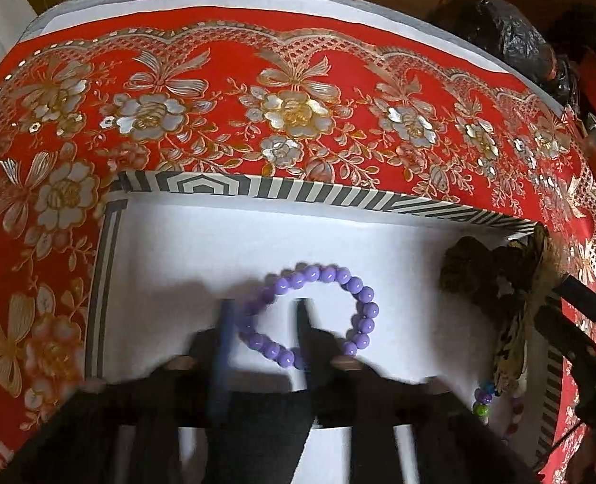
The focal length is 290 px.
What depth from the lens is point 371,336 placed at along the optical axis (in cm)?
16.0

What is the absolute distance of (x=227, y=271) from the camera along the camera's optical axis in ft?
0.495

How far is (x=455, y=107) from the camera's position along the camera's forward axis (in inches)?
10.49

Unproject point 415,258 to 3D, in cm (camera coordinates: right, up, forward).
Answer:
(7.9, -1.1, 18.4)

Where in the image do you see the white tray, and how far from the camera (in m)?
(313, 192), 0.148 m

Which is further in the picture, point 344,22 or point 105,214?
point 344,22

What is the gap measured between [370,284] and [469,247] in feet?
0.265

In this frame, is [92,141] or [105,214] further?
[92,141]

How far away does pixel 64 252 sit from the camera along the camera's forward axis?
0.131 m

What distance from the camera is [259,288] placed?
0.152m

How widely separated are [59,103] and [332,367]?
0.259m

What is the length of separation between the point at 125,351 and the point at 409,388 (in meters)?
0.132

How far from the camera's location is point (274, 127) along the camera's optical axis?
192 mm

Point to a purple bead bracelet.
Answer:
(358, 291)

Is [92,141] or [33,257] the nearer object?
[33,257]

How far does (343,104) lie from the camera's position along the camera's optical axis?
217 millimetres

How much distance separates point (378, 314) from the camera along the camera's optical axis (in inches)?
6.50

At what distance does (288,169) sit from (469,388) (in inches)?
7.98

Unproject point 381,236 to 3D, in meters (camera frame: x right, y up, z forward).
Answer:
(0.053, 0.004, 0.181)
